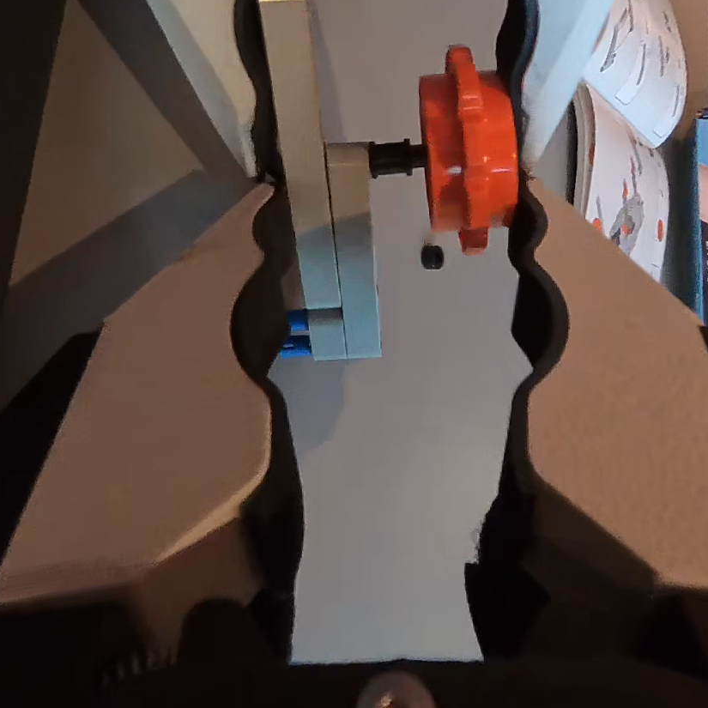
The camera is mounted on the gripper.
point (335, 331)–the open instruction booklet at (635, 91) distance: 258 mm
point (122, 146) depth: 132 mm
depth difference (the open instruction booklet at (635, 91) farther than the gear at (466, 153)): 208 mm
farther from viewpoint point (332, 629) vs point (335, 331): point (332, 629)
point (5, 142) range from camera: 99 mm
